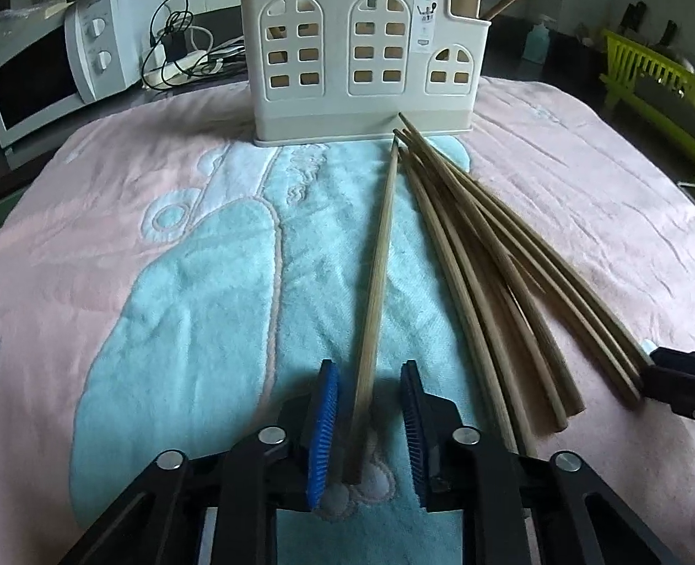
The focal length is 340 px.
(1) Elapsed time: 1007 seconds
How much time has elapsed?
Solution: 1007 seconds have elapsed.
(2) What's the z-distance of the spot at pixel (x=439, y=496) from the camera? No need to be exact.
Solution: 64 millimetres.
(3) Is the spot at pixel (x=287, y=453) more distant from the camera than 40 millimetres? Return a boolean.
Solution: True
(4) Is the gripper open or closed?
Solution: It's open.
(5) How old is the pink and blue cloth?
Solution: Can't tell from a photo.
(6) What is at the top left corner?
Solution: It looks like a microwave or toaster oven with two knobs.
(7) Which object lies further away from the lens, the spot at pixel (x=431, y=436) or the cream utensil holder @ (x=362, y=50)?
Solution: The cream utensil holder @ (x=362, y=50).
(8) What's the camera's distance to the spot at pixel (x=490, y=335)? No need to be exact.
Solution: 135 millimetres.
